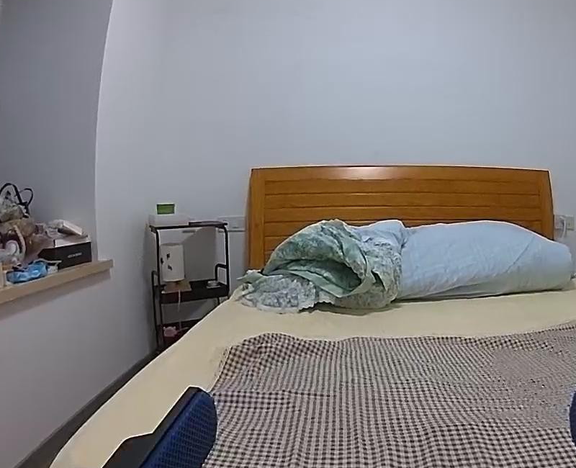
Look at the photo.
- Do you think the surface at 537,130 or the surface at 304,284 is closer to the camera?
[A] the surface at 304,284 [B] the surface at 537,130
- A
- Do you think the surface at 444,327 or the surface at 153,27 is closer to the camera?
[A] the surface at 153,27 [B] the surface at 444,327
- B
- Do you think the surface at 103,356 or the surface at 490,98 is closer to the camera?
[A] the surface at 490,98 [B] the surface at 103,356
- B
- Please tell me the depth of the surface at 360,167 as seen from the camera.
[A] 2.45 m [B] 4.29 m [C] 7.51 m
- A
- what's the real distance the surface at 153,27 to the surface at 444,327
[A] 2.21 m [B] 0.56 m [C] 0.29 m [D] 1.12 m
- A
- Distance of the surface at 537,130 relative to the surface at 103,356?
[A] 5.63 m [B] 2.71 m
- B
